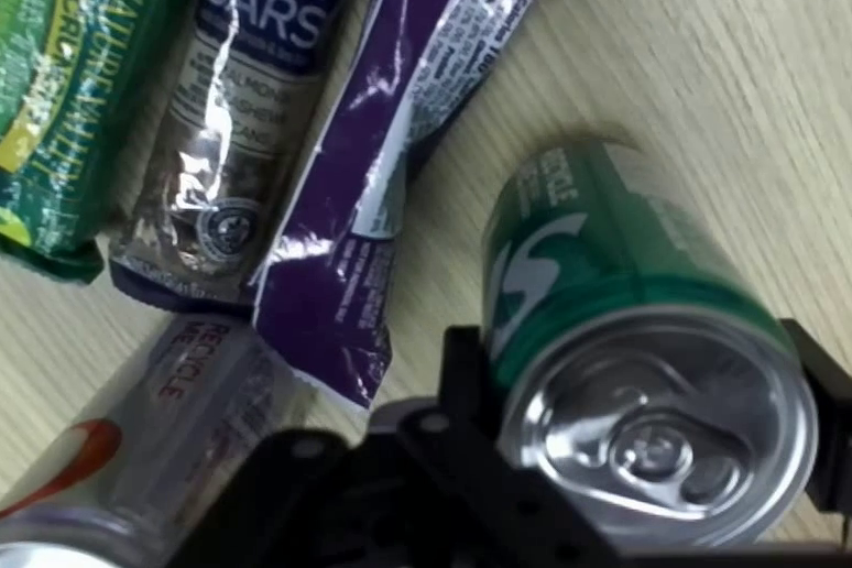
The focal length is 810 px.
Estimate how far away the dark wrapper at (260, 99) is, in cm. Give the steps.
Physical size: about 3.4 cm
Endpoints: (178, 72), (312, 116)
Size in the image = sqrt((312 - 178)^2 + (116 - 72)^2) = 141 px
Distance = focal length * physical size / size in the image = 810 * 3.4 / 141 = 19.5 cm
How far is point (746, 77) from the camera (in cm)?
21.5
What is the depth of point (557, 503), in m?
0.098
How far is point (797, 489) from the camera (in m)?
0.134
